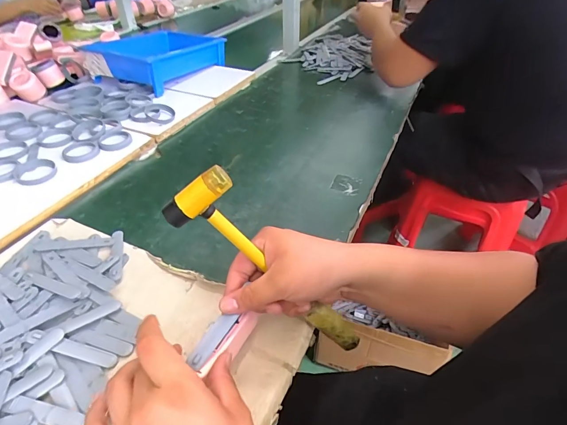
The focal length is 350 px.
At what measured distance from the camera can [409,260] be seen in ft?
1.167

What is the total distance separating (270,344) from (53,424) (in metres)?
0.203

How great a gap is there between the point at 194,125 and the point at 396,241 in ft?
2.682

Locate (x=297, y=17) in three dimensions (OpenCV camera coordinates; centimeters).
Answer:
(4.4, -64.0, 116.2)

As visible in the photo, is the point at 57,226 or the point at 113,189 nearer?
the point at 57,226

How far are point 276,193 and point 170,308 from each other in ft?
0.813

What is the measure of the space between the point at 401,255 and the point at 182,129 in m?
0.545

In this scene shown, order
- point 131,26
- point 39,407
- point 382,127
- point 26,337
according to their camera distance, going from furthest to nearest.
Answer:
point 131,26 > point 382,127 > point 26,337 > point 39,407

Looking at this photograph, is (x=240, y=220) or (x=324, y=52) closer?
(x=240, y=220)

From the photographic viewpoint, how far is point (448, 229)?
155.4 centimetres

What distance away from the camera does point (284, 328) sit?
1.265 ft

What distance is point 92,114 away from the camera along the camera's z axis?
718 millimetres

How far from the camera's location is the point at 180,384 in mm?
235

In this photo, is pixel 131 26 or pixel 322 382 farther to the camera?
pixel 131 26

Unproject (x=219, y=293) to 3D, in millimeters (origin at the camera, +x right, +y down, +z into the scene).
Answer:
(-77, 97, 425)

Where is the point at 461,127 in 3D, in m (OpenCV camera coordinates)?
(0.441, -0.212, 0.879)

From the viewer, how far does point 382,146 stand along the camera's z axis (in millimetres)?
688

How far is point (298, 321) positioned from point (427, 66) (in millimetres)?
636

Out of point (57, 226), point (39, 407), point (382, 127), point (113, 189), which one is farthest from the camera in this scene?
point (382, 127)

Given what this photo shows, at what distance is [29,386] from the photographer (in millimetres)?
327

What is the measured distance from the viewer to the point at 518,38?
72.9cm

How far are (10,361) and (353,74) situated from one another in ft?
3.025

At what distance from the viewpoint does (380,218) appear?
5.052 ft
